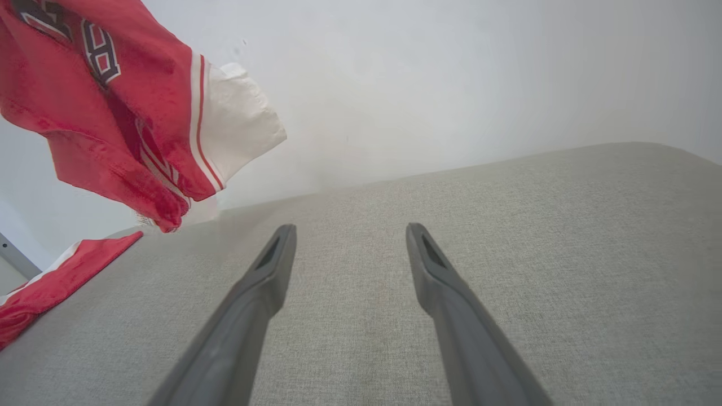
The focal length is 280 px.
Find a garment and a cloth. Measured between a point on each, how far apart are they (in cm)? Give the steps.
Garment: pixel (154, 120), depth ≈ 24.9 cm
Cloth: pixel (88, 255), depth ≈ 40.7 cm
Difference across the image ≈ 27.9 cm
Depth difference = 40.7 − 24.9 = 15.8 cm
Total distance = √(difference across the image² + depth difference²) = √(27.9² + 15.8²) = 32.1 cm
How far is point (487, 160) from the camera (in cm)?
53.5
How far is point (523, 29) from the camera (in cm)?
42.4
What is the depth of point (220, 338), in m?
0.061
